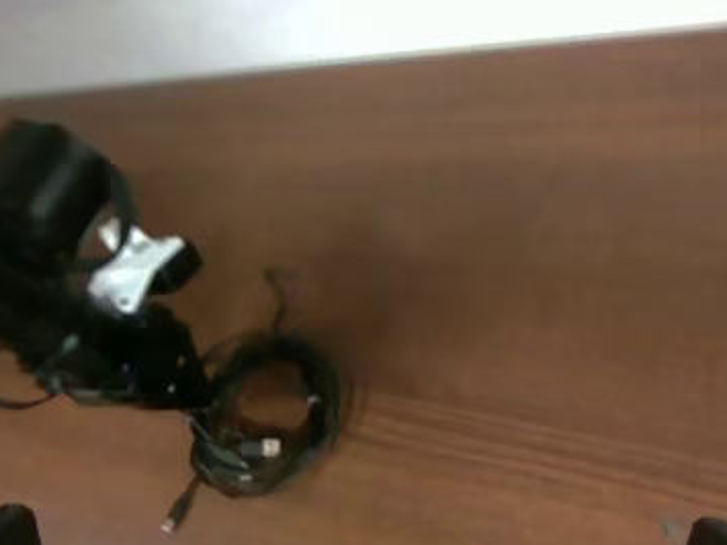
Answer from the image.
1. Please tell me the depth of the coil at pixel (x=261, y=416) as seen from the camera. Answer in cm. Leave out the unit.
52.0
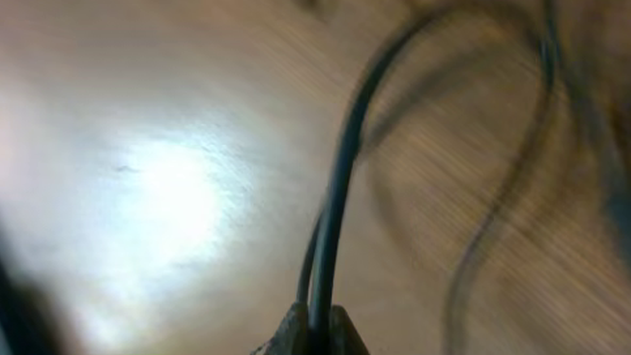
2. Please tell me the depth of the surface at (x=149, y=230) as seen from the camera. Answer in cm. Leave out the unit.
25.0
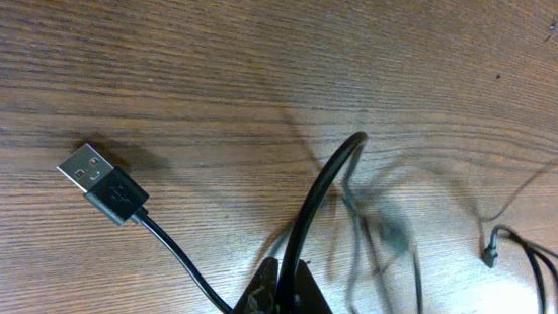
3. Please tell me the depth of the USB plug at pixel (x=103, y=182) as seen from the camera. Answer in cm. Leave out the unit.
11.9
